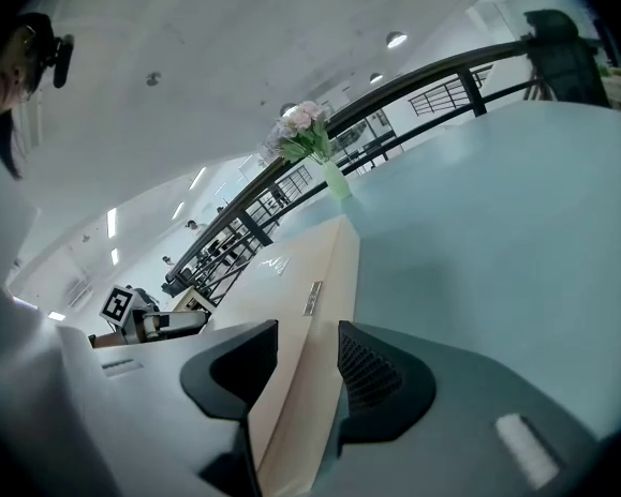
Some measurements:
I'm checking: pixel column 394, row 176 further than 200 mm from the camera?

Yes

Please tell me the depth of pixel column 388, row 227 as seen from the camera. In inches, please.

That's 9.7 in.

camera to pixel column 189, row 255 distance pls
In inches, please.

The depth is 49.3 in.

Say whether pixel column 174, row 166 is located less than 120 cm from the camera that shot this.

No

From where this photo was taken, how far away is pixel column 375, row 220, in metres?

0.287 m from the camera.

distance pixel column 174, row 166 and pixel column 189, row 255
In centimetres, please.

173.5 cm

